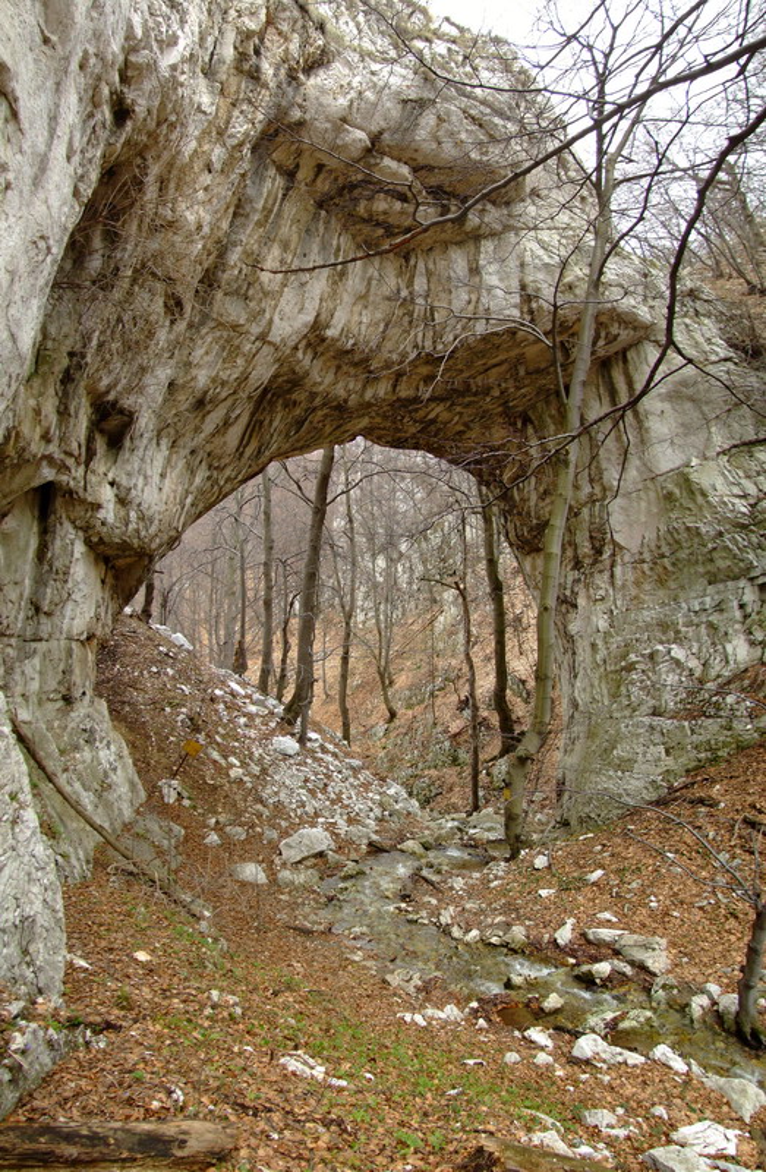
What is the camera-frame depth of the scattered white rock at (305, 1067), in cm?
308.8
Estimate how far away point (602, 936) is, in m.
5.262
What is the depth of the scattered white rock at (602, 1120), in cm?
312.1
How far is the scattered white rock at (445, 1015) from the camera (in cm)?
439.1
